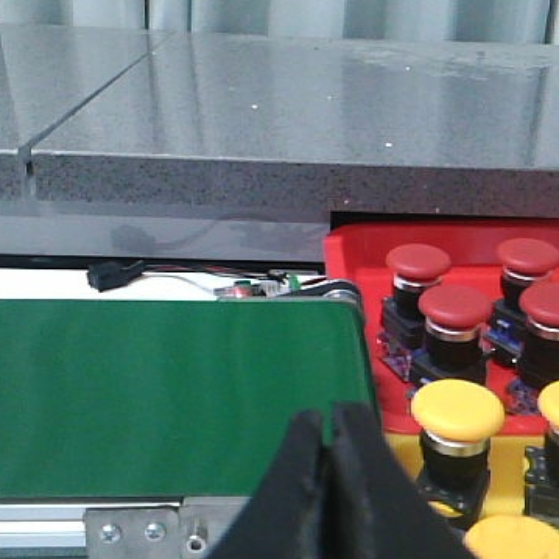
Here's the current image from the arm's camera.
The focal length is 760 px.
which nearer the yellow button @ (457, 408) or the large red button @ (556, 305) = the yellow button
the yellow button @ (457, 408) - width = 3.7cm
